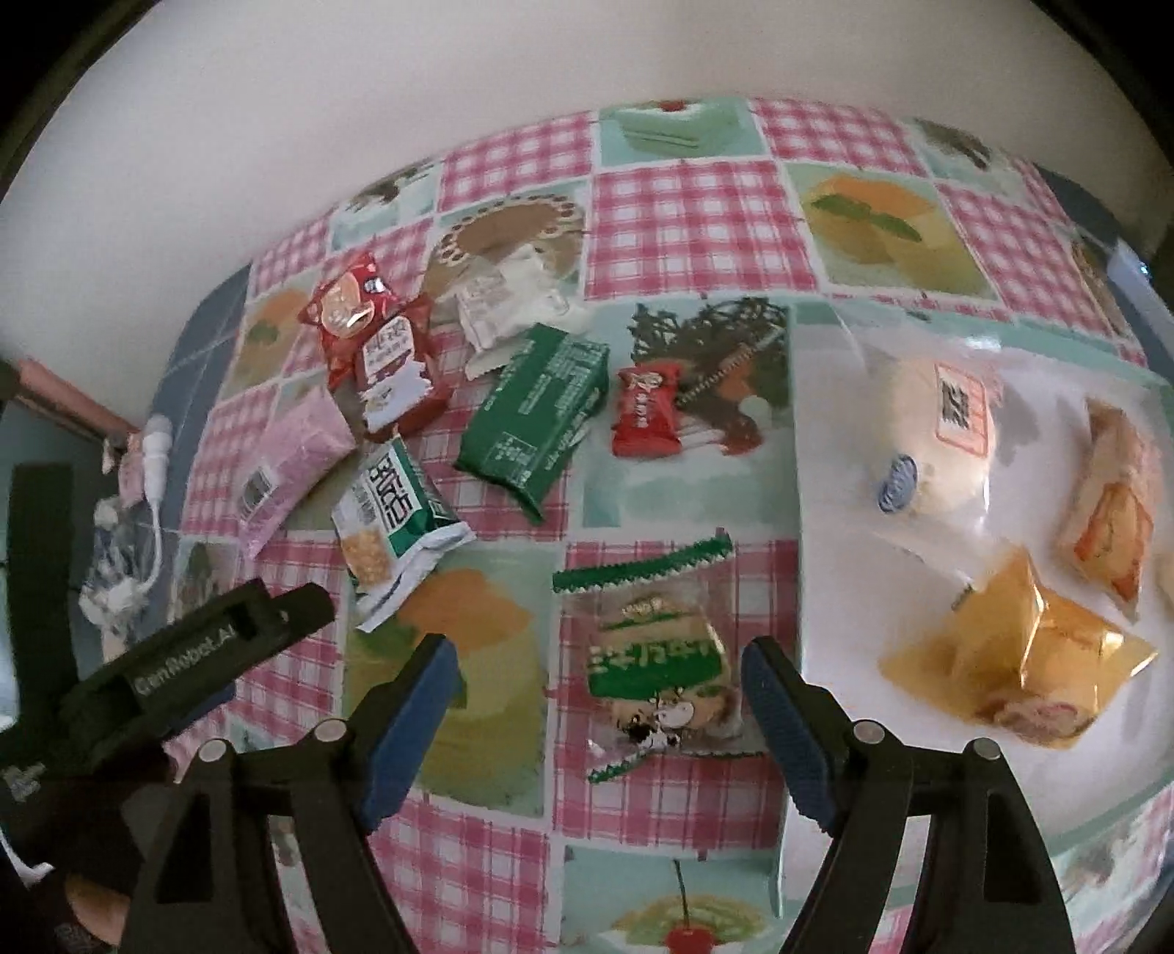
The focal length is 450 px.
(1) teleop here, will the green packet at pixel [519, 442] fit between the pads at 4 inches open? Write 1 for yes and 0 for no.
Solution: 1
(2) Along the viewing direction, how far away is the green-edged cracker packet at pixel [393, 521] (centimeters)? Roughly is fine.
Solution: Approximately 18 centimeters.
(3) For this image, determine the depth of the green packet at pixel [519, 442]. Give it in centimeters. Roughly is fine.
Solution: 17 centimeters or so.
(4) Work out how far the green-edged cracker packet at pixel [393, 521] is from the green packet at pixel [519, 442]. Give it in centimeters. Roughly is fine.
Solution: About 6 centimeters, straight-line.
